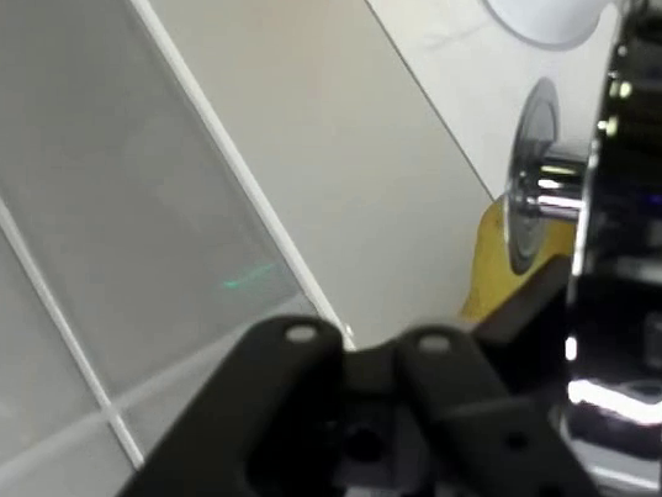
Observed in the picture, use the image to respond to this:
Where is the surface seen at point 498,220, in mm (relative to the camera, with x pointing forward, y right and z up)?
(346, 65, 11)

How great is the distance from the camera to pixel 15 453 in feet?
1.348

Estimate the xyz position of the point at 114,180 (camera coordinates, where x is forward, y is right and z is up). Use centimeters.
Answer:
(44.2, -10.2, 3.3)

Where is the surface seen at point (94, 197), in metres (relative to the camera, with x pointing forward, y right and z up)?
(0.439, -0.110, 0.025)

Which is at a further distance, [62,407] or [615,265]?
[62,407]

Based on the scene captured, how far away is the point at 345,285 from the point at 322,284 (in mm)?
11

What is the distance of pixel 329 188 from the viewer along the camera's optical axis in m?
0.436

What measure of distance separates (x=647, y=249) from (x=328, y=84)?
33.1cm

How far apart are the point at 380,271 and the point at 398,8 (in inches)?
5.08

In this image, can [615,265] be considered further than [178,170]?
No

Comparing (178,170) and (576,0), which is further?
(178,170)

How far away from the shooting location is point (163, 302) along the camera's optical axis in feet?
1.426

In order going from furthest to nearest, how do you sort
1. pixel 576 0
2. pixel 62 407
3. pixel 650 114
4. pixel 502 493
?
pixel 62 407 → pixel 576 0 → pixel 650 114 → pixel 502 493

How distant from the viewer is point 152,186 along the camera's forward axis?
17.51 inches

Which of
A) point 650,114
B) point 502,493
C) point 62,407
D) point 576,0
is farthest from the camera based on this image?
point 62,407

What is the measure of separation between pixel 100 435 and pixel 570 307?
32.5 centimetres

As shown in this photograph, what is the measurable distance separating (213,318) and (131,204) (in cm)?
6.7

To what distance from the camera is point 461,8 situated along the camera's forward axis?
38.2cm

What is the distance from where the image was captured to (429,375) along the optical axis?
11.5cm

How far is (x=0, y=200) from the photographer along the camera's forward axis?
0.432 m

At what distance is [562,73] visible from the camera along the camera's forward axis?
0.340m

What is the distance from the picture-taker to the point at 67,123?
0.444 m

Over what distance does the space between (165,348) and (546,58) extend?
0.217 meters
